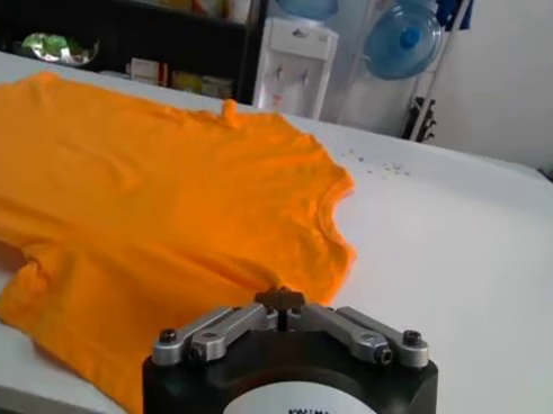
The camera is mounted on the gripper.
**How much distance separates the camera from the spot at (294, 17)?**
1.532 meters

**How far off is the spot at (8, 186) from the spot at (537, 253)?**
0.571 meters

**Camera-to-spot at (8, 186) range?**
0.343 meters

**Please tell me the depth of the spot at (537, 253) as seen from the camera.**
0.433 meters

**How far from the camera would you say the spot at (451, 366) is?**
0.267 meters

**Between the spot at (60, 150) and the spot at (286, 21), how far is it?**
1.283 meters

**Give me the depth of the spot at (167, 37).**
1.864 meters

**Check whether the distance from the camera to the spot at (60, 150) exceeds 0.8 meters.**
no

